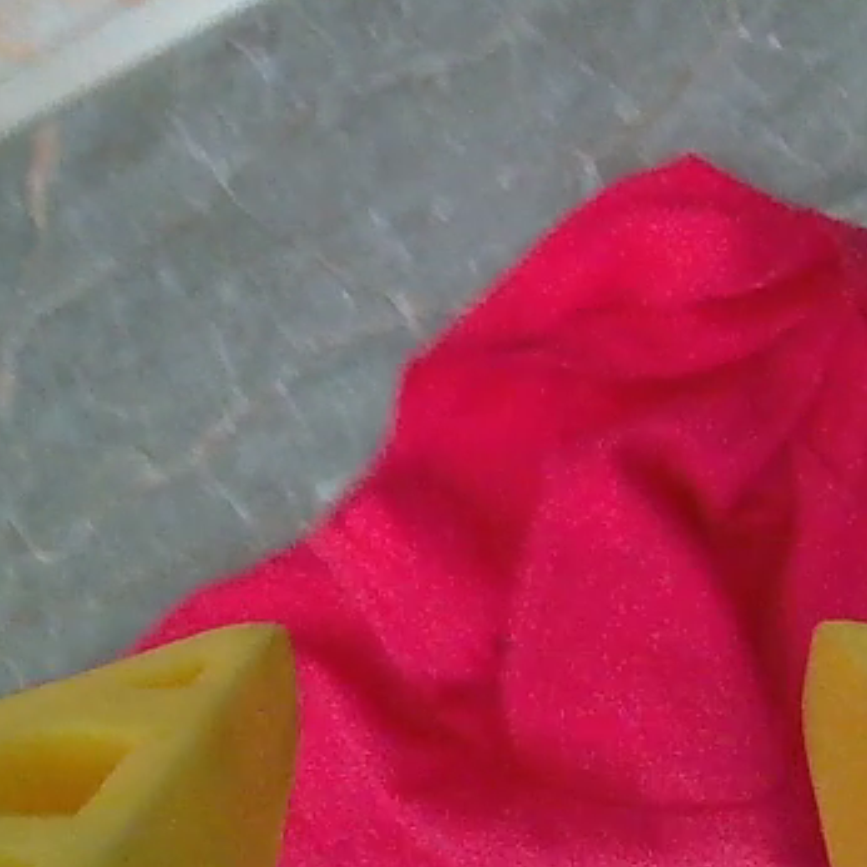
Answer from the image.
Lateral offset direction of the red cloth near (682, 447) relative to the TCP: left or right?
right
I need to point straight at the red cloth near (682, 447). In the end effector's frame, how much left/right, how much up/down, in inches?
right 1.2 in, down 2.3 in
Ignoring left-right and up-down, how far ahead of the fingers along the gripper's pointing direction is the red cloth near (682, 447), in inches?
4.8 in
